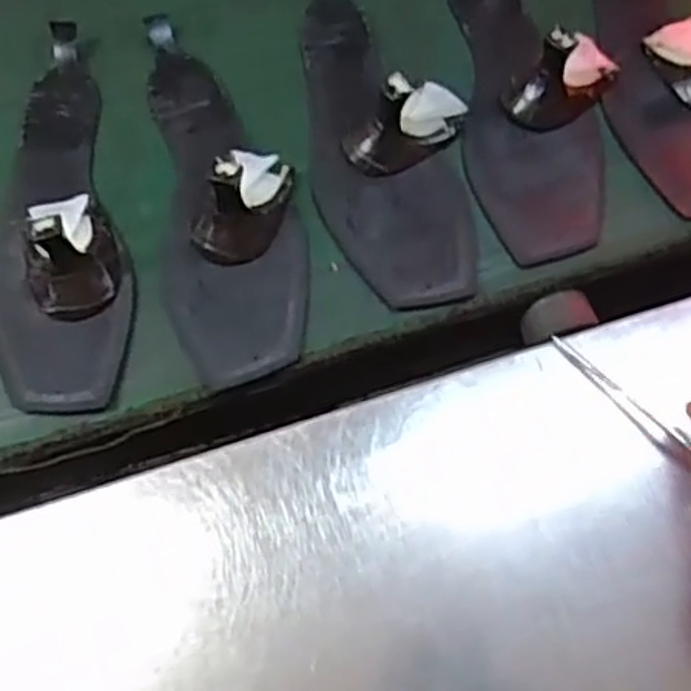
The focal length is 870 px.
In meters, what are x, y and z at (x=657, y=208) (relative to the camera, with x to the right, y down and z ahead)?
(0.187, -0.082, 0.504)

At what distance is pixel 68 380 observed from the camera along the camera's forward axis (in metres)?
0.486

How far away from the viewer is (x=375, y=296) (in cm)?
49.5

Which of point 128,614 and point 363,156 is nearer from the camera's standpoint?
point 128,614

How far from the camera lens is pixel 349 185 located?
1.731 ft

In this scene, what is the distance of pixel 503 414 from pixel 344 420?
8.3 centimetres

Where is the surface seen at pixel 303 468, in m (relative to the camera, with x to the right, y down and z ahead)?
(-0.021, 0.062, 0.444)

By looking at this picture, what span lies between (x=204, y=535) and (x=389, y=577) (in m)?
0.093

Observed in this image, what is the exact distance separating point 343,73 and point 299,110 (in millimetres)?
39

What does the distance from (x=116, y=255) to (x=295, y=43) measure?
18.7 cm

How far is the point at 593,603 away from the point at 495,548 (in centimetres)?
5.2

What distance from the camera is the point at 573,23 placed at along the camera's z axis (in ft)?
1.843

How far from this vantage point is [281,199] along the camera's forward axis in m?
0.518

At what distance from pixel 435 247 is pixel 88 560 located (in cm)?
25.2

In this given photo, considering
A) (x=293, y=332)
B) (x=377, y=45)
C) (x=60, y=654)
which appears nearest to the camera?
(x=60, y=654)

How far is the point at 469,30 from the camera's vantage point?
1.855 ft

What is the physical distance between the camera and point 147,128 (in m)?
0.550

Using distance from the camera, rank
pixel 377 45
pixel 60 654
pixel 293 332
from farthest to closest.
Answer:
pixel 377 45 → pixel 293 332 → pixel 60 654

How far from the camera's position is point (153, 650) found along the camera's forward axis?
41.5 cm

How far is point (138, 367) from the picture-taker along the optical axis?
1.605 feet

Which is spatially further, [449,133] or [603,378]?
[449,133]

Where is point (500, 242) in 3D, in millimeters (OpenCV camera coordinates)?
(92, -61, 505)

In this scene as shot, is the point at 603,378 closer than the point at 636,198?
Yes
